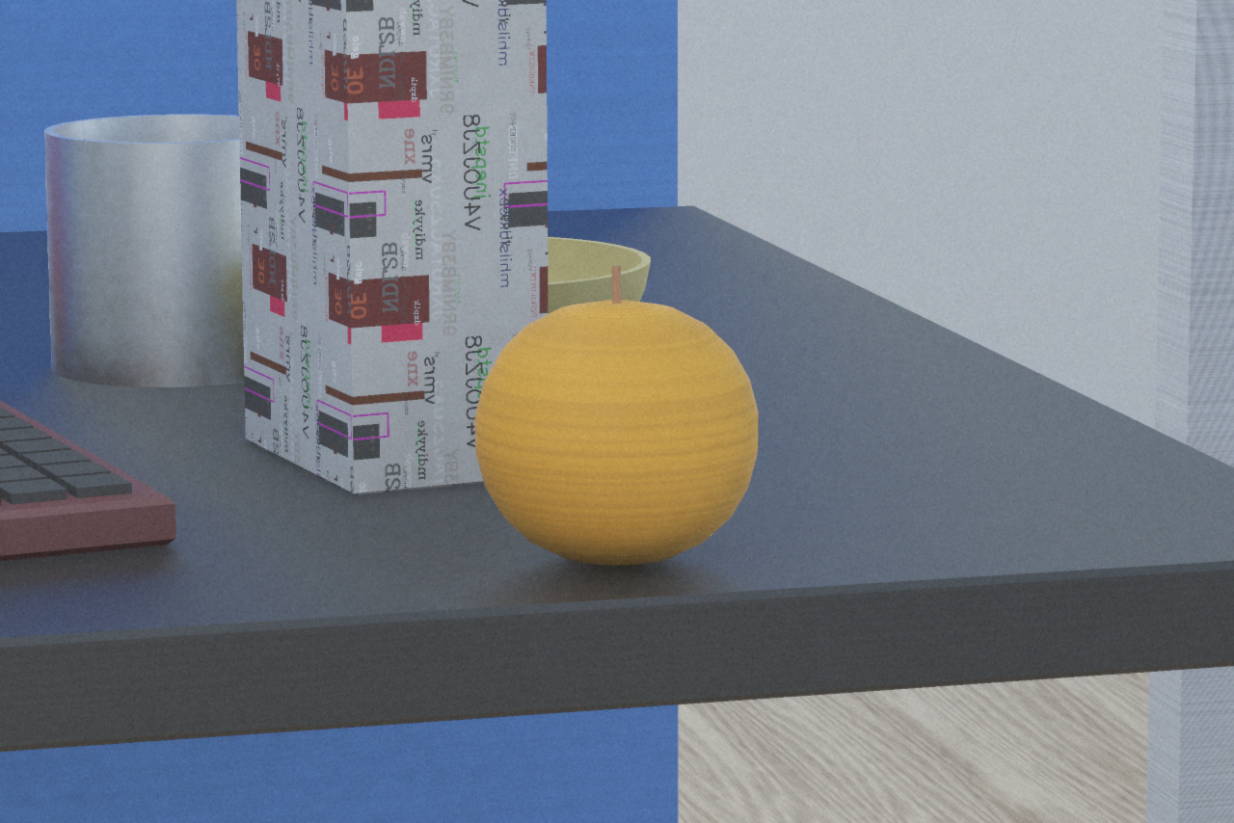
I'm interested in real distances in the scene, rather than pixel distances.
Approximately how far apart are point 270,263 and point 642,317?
0.199 meters

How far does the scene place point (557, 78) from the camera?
188.4cm

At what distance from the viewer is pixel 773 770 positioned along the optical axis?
370.9 centimetres

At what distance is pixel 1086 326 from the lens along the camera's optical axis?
4758 mm

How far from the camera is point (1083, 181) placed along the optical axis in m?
4.729

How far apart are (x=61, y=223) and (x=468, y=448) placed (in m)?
0.239

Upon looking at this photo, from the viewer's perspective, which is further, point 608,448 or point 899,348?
point 899,348

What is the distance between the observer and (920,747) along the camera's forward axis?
3785mm

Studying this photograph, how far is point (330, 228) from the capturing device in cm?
121.3

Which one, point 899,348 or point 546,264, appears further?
point 899,348

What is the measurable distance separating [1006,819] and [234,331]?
2.239 metres

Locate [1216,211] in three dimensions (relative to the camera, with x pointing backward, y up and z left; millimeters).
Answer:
(-2546, 125, -373)

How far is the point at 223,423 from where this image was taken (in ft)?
4.353

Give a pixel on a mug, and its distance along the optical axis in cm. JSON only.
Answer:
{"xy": [146, 251], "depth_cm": 138.3}

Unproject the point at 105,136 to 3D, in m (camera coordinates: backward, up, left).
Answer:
(-1.450, 0.098, 0.182)

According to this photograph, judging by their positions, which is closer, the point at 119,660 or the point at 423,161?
the point at 119,660

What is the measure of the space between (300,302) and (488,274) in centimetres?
6.2

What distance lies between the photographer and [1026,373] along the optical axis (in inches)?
55.62
